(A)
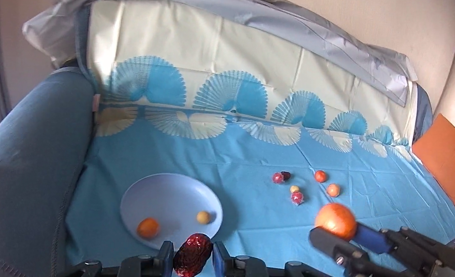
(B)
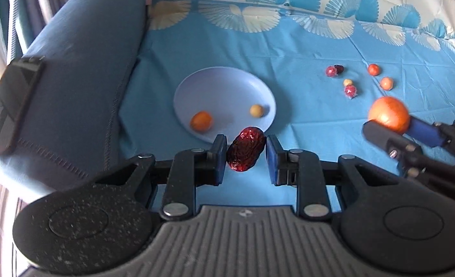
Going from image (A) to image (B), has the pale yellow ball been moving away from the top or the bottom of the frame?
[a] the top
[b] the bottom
b
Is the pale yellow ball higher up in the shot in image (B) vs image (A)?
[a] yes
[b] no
a
